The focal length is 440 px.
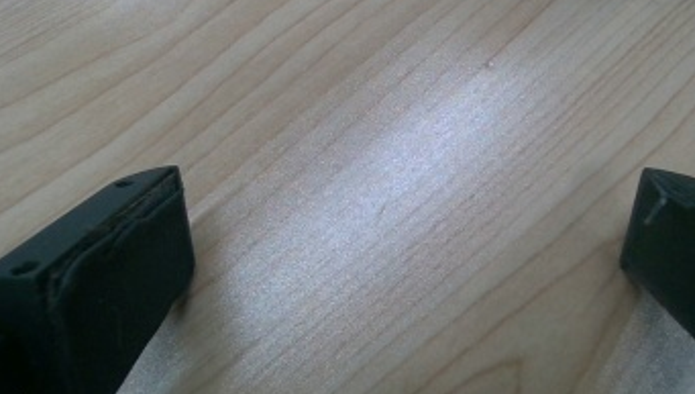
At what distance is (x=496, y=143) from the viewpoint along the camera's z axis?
0.106 m

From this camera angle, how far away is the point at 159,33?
0.122 metres

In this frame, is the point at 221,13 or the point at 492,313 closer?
the point at 492,313

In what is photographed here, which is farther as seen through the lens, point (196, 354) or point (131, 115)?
point (131, 115)

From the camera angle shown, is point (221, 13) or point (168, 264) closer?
point (168, 264)

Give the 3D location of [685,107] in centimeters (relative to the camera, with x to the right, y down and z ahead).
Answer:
(8.8, -2.3, 10.7)

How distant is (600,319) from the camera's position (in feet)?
0.293

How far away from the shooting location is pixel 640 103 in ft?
0.356

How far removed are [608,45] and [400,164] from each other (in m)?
0.069

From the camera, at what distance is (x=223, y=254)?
98 millimetres

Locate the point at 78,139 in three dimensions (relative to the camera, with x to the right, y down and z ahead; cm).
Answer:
(-6.5, -1.4, 11.1)

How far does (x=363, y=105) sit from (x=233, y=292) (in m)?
0.054

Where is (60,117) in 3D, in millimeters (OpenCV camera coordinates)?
(-71, -20, 113)

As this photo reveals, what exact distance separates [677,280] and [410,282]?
0.048m

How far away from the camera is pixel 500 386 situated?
0.281ft

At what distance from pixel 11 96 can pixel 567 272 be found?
14.0cm

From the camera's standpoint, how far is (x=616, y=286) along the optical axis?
3.60 inches

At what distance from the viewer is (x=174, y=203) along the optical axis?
7.9cm

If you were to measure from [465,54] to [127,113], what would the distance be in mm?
88

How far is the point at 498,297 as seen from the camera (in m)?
0.092

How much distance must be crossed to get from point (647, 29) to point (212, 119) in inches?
4.76
